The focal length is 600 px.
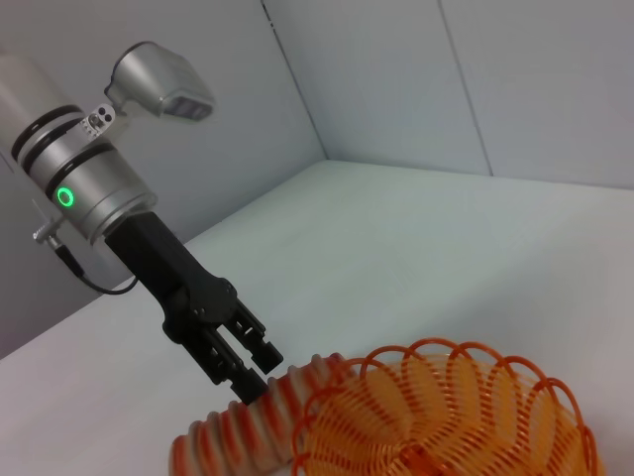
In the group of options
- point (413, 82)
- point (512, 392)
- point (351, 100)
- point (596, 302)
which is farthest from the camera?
point (351, 100)

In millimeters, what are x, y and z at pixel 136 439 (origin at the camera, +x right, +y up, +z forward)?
(-153, -164, 495)

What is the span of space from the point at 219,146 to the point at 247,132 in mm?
49

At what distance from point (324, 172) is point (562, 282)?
0.53 meters

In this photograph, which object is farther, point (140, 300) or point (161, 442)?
point (140, 300)

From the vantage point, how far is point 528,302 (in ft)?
1.41

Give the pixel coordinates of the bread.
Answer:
[244, 432]

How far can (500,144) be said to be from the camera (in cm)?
60.5

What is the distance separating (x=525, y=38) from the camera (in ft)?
1.66

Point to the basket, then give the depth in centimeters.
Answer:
(447,417), 35.5 centimeters

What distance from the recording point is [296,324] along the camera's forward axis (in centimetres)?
54.6

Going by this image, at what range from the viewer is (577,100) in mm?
498

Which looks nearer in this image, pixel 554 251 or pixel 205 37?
pixel 554 251

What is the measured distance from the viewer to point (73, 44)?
2.600 ft

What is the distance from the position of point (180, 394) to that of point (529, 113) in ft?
1.31

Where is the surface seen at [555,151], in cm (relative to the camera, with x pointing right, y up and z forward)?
(21.1, 8.0, 54.9)

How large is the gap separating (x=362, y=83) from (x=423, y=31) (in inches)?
6.61

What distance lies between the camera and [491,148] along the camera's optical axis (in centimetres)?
62.0

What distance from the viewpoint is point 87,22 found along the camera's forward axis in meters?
0.80
